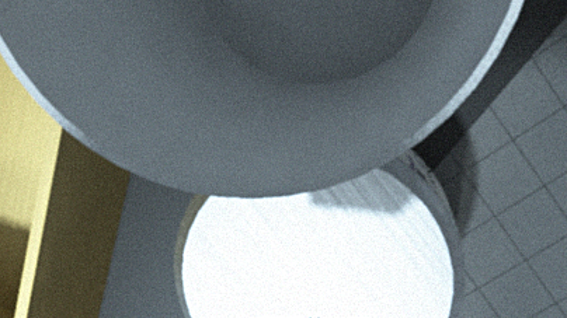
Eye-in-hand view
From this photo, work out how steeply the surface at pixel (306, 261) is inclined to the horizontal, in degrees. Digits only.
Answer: 0
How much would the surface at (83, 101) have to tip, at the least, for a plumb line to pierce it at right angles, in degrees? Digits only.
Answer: 89
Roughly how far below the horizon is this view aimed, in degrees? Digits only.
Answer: 73
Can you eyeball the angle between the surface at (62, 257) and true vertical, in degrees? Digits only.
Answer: 0
